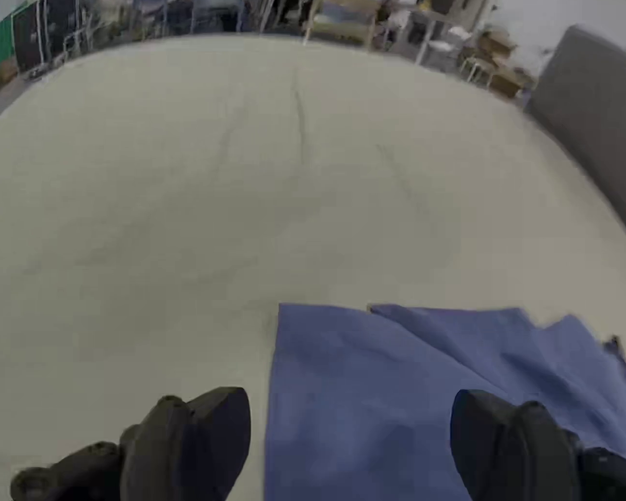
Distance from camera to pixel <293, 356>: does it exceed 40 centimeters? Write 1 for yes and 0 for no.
0
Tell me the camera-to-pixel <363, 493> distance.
12.6 centimeters
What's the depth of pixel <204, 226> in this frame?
24.4 centimeters
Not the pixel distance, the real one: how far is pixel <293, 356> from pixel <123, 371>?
12.6 centimeters
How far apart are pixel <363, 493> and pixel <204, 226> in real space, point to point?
24.7 centimeters
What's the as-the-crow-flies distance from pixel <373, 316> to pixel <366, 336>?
1.9 centimeters
